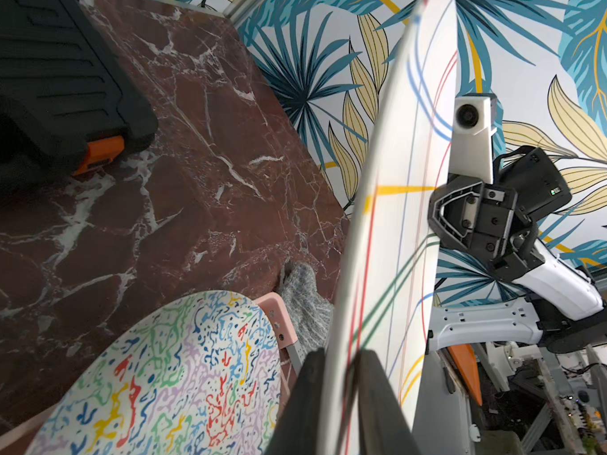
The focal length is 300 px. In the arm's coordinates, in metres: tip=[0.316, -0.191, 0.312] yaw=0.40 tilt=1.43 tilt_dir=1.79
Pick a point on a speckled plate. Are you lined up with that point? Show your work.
Speckled plate: pixel (178, 393)
Going straight down, the gripper lands at: (340, 362)
Gap right in the image ≈ 0.066 m, after correcting for the viewing angle (in raw pixels, the point is left of the landing spot)
Gap up in the image ≈ 0.053 m, after correcting for the viewing angle (in raw pixels, the point is below the landing spot)
Image right, in the arm's axes = (cos(yaw), sin(yaw)) = (cos(0.40), sin(0.40)) = (0.921, 0.389)
Image up, in the arm's axes = (-sin(yaw), cos(yaw)) = (-0.389, 0.921)
Move = gap right × image right + gap up × image up = 0.066 × (0.921, 0.389) + 0.053 × (-0.389, 0.921) = (0.040, 0.074) m
Target = tip + move = (0.316, -0.191) + (0.040, 0.074) = (0.356, -0.117) m
Distance to move = √(0.040² + 0.074²) = 0.084 m
Lined up (within 0.02 m)? 0.084 ≥ 0.02, so no
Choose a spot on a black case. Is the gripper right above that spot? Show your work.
Black case: pixel (24, 88)
Going straight down, the gripper lands at: (340, 362)
Gap right in the image ≈ -0.161 m
Gap up in the image ≈ 0.203 m
Image right, in the arm's axes = (cos(yaw), sin(yaw)) = (cos(0.40), sin(0.40)) = (0.921, 0.389)
Image up, in the arm's axes = (-sin(yaw), cos(yaw)) = (-0.389, 0.921)
Move = gap right × image right + gap up × image up = -0.161 × (0.921, 0.389) + 0.203 × (-0.389, 0.921) = (-0.227, 0.124) m
Target = tip + move = (0.316, -0.191) + (-0.227, 0.124) = (0.089, -0.067) m
Distance to move = √((-0.227)² + 0.124²) = 0.259 m
Lined up (within 0.02 m)? 0.259 ≥ 0.02, so no
